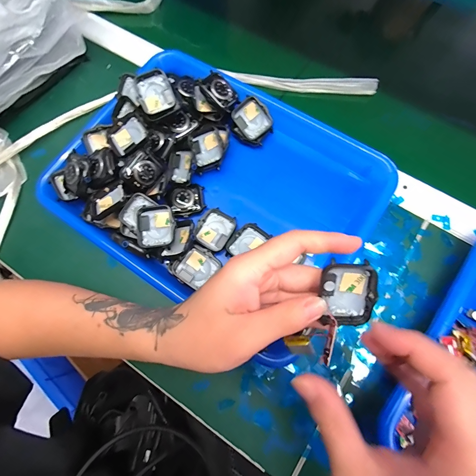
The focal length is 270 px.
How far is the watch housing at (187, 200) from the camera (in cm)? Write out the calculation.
Opposite edges: (165, 199), (203, 199)
True size: about 4.3 cm
Apparent size = 203 - 165 = 38 px
Depth = focal length * true size / apparent size = 270 * 4.3 / 38 = 30.6 cm
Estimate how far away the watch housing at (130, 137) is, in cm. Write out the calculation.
Opposite edges: (109, 144), (142, 118)
True size: about 4.4 cm
Apparent size = sqrt((142 - 109)^2 + (144 - 118)^2) = 42 px
Depth = focal length * true size / apparent size = 270 * 4.4 / 42 = 28.3 cm
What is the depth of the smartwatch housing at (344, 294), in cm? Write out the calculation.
Opposite edges: (348, 263), (348, 325)
True size: about 4.3 cm
Apparent size = 325 - 263 = 62 px
Depth = focal length * true size / apparent size = 270 * 4.3 / 62 = 18.7 cm
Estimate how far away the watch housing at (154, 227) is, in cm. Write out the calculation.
Opposite edges: (156, 206), (156, 248)
True size: about 4.3 cm
Apparent size = 248 - 206 = 42 px
Depth = focal length * true size / apparent size = 270 * 4.3 / 42 = 27.6 cm
